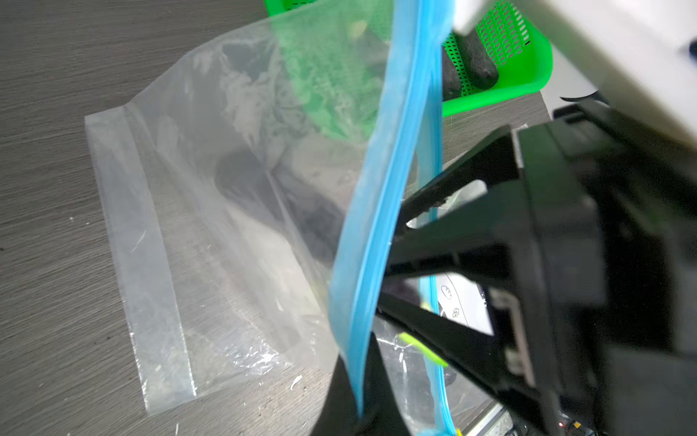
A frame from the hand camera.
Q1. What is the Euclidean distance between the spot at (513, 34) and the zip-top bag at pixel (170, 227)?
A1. Somewhere around 49.9 centimetres.

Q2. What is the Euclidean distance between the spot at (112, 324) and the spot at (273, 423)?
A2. Somewhere around 18.0 centimetres.

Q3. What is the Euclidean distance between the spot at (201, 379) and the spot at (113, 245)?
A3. Somewhere around 14.7 centimetres.

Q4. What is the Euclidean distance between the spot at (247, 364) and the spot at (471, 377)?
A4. Somewhere around 24.8 centimetres.

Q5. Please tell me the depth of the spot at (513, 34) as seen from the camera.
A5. That's 35.3 centimetres.

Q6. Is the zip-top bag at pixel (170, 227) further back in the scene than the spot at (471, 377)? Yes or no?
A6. Yes

